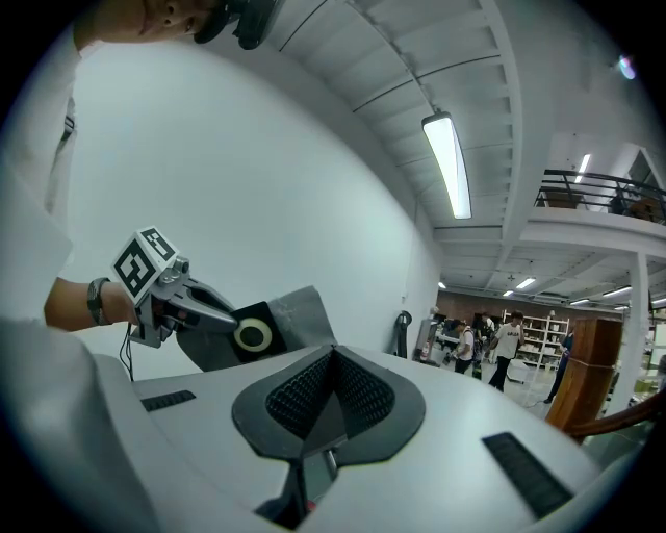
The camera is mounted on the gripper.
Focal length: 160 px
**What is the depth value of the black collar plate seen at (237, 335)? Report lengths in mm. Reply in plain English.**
The estimated depth of the black collar plate seen at (237, 335) from the camera is 204 mm.

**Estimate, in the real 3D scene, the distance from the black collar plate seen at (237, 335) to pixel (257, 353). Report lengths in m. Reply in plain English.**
The Euclidean distance from the black collar plate seen at (237, 335) to pixel (257, 353) measures 0.042 m.

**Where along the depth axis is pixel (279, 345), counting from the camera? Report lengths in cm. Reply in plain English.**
The distance from the camera to pixel (279, 345) is 22.3 cm.

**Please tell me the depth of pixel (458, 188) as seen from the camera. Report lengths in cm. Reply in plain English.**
From the lens, pixel (458, 188) is about 100.5 cm away.

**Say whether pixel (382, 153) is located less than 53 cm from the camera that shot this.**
no

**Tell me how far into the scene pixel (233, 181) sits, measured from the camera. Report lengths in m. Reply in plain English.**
The depth of pixel (233, 181) is 0.510 m.

